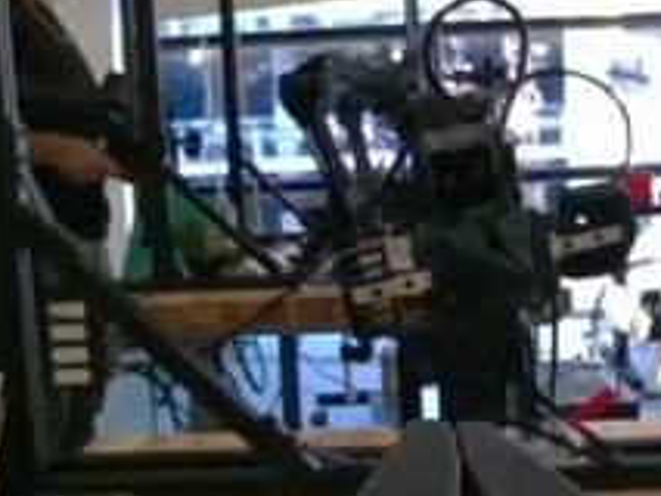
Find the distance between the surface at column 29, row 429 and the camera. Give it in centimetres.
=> around 78.7 centimetres
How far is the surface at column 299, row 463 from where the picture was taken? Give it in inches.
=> around 30.4 inches
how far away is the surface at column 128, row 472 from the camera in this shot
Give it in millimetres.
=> around 801 millimetres
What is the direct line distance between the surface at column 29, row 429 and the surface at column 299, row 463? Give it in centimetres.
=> around 21.1 centimetres
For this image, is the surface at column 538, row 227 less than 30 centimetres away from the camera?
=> nope
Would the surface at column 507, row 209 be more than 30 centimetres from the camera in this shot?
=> yep
